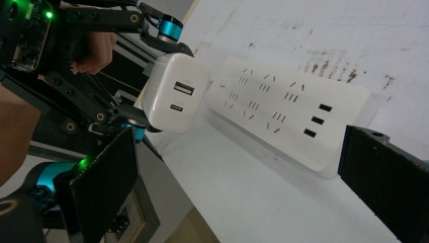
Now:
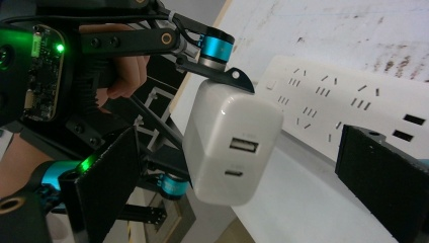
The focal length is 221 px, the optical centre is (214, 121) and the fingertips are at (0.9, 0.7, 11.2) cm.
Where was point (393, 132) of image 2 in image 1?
[311, 118]
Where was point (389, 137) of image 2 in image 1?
[309, 122]
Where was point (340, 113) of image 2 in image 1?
[276, 105]
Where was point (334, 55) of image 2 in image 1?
[276, 58]
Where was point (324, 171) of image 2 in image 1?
[265, 156]
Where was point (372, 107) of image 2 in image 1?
[299, 99]
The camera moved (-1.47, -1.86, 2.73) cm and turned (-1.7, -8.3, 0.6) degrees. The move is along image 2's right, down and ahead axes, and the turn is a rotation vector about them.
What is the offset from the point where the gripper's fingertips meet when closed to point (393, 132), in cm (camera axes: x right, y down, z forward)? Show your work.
In image 1: (311, 118)
Lens distortion: small
With the camera's turn undone = (311, 118) rotated by (1.7, 8.3, -0.6) degrees = (352, 110)
Disparity in x = 352 − 393 = -41 px
Pixels from centre = 352 − 214 = 138 px
Depth = (focal length × move right − pixels from centre × move ahead) ÷ disparity = (221 × (-1.47) − 138 × 2.73) ÷ (-41) = (-324.87 − 376.74) ÷ (-41) = -701.61 ÷ (-41) = 17.1 cm
Right of the camera ≈ 14.0 cm
Down from the camera ≈ 0.9 cm
Offset = (right, down, depth) − fingertips = (14.0, 0.9, 17.1) − (0.9, 0.7, 11.2) = (13.1, 0.2, 5.9) cm
Between the fingers? no
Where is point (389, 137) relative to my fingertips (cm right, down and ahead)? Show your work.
In image 1: (309, 122)
Lens distortion: small
With the camera's turn undone = (309, 122) rotated by (1.7, 8.3, -0.6) degrees = (350, 114)
Disparity in x = 350 − 389 = -39 px
Pixels from centre = 350 − 214 = 136 px
Depth = (focal length × move right − pixels from centre × move ahead) ÷ disparity = (221 × (-1.47) − 136 × 2.73) ÷ (-39) = (-324.87 − 371.28) ÷ (-39) = -696.15 ÷ (-39) = 17.8 cm
Right of the camera ≈ 14.3 cm
Down from the camera ≈ 1.3 cm
Offset = (right, down, depth) − fingertips = (14.3, 1.3, 17.8) − (0.9, 0.7, 11.2) = (13.4, 0.6, 6.6) cm
Between the fingers? no
